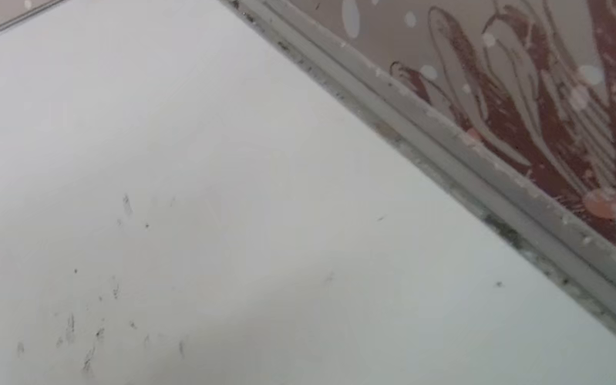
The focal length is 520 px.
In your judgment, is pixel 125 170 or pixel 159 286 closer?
pixel 159 286

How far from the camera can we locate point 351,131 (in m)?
0.318

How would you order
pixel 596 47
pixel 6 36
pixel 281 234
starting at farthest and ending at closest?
pixel 6 36 > pixel 596 47 > pixel 281 234

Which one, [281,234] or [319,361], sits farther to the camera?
[281,234]

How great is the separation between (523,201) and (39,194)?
0.282 metres

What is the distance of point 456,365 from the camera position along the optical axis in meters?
0.245

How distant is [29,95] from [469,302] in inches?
11.00

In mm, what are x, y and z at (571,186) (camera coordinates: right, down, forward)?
(136, -1, 348)

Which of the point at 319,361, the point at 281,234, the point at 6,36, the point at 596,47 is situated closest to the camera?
the point at 319,361

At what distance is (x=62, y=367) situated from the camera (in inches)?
8.56

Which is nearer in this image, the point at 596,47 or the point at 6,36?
the point at 596,47

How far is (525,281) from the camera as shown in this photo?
272 millimetres

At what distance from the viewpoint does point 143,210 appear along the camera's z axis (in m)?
0.273

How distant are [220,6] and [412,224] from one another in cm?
20.1

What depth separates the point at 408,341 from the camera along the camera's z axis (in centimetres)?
24.8

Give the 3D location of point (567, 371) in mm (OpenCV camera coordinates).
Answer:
(99, 70, 249)

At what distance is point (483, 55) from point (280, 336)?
20.0 centimetres

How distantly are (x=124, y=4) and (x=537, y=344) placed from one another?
0.322 m

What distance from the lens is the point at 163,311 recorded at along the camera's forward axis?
0.791 ft

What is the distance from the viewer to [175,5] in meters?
0.379

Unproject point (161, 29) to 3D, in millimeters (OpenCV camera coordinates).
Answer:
(-103, -107, 362)

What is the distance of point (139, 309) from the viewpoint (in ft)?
0.787
